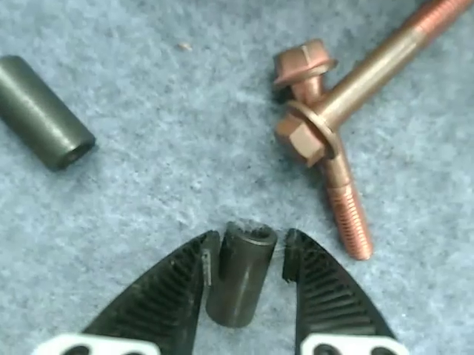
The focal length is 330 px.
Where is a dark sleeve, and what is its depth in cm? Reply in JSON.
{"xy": [241, 274], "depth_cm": 11.2}
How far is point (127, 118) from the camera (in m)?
0.114
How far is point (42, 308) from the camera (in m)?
0.135
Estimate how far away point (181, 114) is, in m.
0.113
